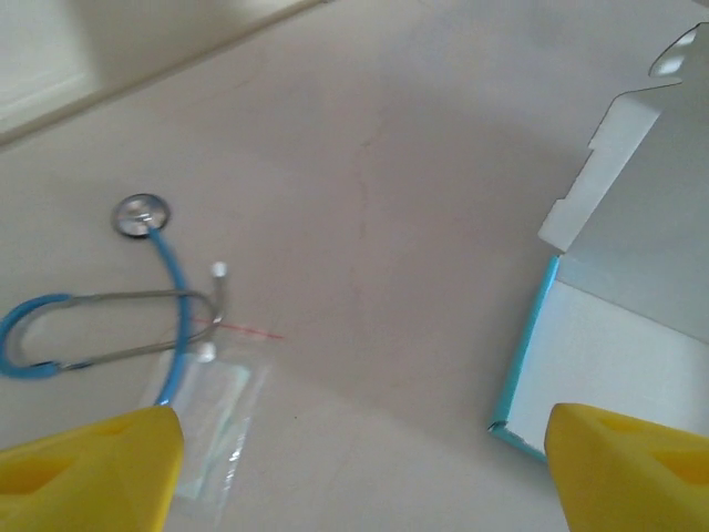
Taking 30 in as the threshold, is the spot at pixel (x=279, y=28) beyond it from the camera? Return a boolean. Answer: False
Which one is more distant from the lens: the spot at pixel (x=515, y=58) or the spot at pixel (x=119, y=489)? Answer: spot at pixel (x=515, y=58)
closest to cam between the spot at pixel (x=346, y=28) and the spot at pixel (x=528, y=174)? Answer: spot at pixel (x=528, y=174)
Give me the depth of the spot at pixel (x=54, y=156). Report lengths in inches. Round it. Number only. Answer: 17
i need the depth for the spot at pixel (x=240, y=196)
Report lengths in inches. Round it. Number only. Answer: 16
